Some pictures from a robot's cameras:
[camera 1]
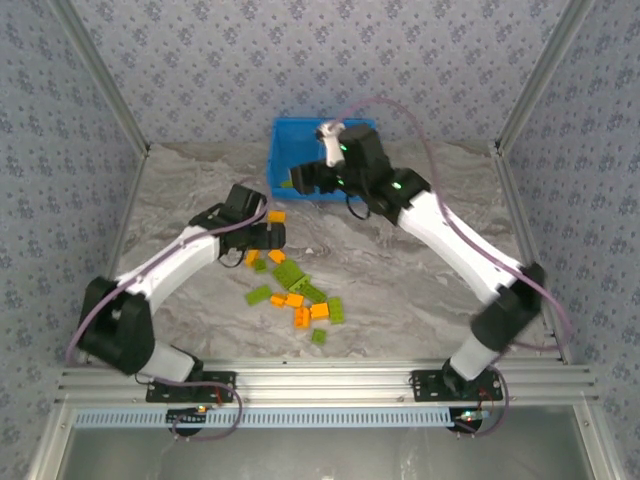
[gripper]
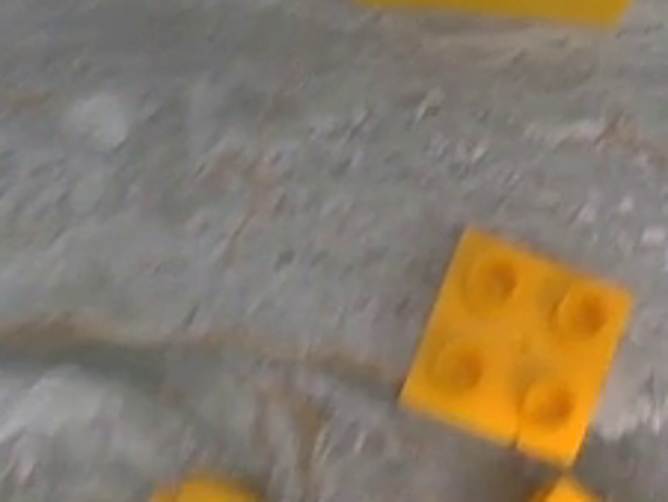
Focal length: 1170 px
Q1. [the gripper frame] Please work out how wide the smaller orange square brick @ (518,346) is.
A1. 3.1 cm

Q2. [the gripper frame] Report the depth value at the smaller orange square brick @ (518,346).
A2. 19.8 cm

